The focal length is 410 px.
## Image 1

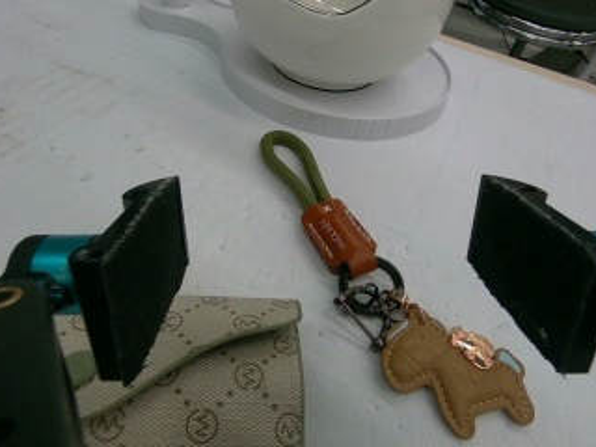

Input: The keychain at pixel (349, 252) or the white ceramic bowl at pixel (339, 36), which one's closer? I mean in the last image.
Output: the keychain
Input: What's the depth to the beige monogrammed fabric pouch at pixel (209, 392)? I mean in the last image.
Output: approx. 11.1 centimetres
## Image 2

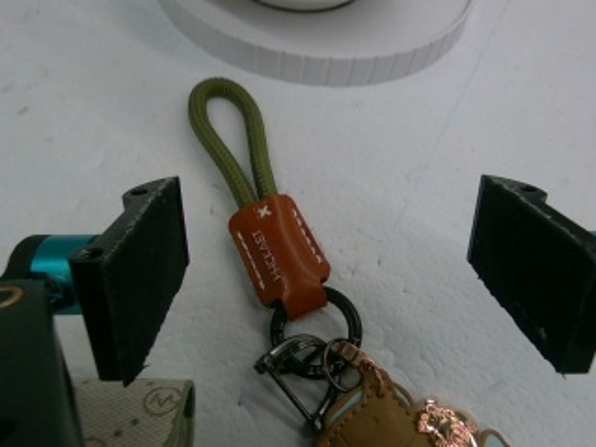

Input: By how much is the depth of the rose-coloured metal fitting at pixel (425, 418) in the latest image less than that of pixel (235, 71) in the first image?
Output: 14.9 centimetres
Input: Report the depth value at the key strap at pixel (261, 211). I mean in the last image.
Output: approx. 13.0 centimetres
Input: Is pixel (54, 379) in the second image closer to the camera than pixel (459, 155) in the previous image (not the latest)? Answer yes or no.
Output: yes
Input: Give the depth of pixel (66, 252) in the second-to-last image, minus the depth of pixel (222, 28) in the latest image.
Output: -9.4 centimetres
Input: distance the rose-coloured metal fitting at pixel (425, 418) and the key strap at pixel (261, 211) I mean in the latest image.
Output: approx. 7.6 centimetres
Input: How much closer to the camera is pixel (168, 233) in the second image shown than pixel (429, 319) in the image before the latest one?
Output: 6.4 centimetres
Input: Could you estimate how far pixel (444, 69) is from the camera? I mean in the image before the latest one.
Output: approx. 30.4 centimetres
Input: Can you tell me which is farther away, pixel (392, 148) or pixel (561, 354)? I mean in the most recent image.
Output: pixel (392, 148)
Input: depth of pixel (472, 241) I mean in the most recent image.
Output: approx. 11.2 centimetres
